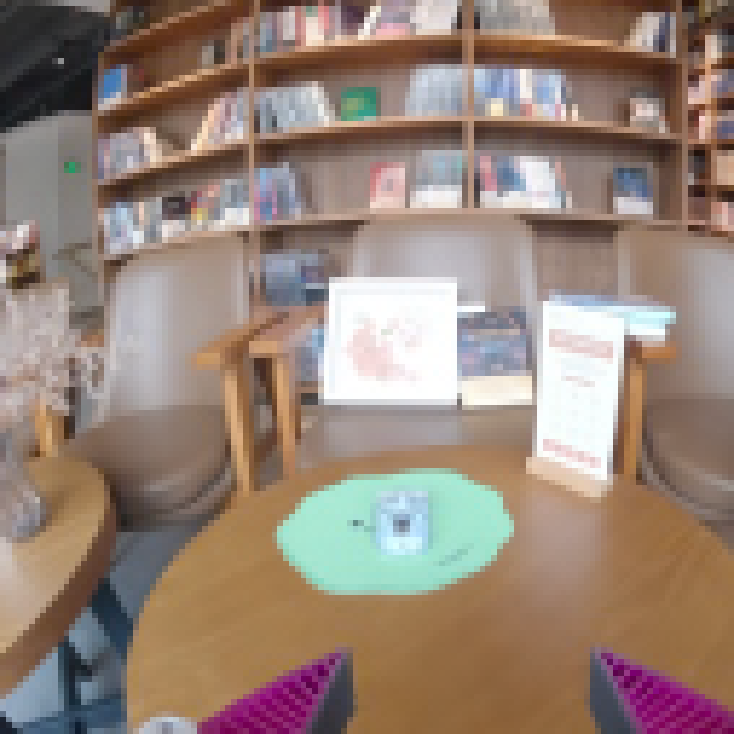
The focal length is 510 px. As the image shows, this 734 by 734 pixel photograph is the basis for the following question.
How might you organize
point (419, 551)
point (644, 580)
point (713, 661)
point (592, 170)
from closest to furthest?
point (713, 661) < point (644, 580) < point (419, 551) < point (592, 170)

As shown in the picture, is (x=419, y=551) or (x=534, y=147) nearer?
(x=419, y=551)

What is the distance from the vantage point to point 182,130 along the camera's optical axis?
7.183ft

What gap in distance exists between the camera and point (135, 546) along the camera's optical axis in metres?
1.42

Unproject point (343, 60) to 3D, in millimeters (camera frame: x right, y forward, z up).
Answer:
(-181, 1933, 1370)

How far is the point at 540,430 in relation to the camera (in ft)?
1.97

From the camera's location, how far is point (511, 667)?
1.088 ft

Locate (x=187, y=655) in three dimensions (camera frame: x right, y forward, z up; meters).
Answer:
(-0.172, 0.374, -0.239)

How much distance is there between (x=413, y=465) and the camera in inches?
25.75

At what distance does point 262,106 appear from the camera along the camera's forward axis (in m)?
1.89

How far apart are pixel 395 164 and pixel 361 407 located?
4.803 ft

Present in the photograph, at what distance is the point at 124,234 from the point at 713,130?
382.1cm

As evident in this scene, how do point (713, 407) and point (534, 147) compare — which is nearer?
point (713, 407)

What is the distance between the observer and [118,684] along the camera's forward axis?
0.90 meters

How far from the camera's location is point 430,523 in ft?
1.72

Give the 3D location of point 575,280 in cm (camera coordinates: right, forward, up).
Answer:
(94.2, 220.8, 43.5)

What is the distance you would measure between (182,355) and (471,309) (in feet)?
2.43

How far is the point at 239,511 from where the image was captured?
0.59 m

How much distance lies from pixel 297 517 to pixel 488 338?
2.226 feet

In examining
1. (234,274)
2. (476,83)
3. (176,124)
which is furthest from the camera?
(176,124)

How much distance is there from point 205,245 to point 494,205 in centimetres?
115.3

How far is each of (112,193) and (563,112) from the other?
84.83 inches

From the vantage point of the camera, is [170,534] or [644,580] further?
[170,534]
